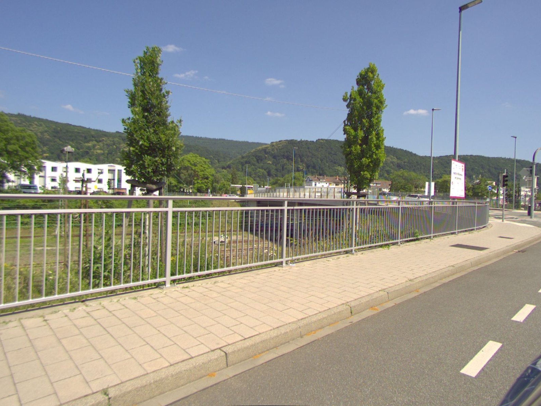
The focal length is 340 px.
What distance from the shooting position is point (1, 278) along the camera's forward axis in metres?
31.6

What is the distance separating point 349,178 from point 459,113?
6765 millimetres

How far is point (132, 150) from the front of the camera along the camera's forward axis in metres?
5.74

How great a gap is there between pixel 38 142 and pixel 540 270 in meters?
82.4

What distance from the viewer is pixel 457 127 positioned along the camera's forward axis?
13.8 m

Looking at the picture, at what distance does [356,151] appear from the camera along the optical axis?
1061 cm

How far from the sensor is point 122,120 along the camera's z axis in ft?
18.9

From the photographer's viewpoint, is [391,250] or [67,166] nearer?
[391,250]

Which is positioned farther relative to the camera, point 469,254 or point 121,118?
point 469,254

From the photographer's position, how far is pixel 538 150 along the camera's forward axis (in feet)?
82.1

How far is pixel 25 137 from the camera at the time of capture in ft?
216

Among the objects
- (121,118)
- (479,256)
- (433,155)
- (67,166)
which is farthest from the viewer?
(433,155)

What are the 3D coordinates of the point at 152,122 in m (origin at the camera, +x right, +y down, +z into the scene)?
(-2.12, -1.38, 5.99)

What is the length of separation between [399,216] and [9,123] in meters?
83.8

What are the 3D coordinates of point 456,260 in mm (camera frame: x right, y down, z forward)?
(4247, 1255, 7679)

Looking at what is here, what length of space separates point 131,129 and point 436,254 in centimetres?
736

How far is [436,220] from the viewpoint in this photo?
1181cm

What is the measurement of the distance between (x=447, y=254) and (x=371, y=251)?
6.09ft

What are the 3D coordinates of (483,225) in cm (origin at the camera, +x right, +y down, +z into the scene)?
(985, 102, 1561)

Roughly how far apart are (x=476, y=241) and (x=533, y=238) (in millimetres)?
3592

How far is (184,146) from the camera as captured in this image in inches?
255

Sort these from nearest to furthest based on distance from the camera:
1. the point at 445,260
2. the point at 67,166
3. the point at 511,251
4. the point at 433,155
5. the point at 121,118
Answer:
1. the point at 121,118
2. the point at 445,260
3. the point at 511,251
4. the point at 67,166
5. the point at 433,155

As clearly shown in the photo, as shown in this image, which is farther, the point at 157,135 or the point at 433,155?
the point at 433,155
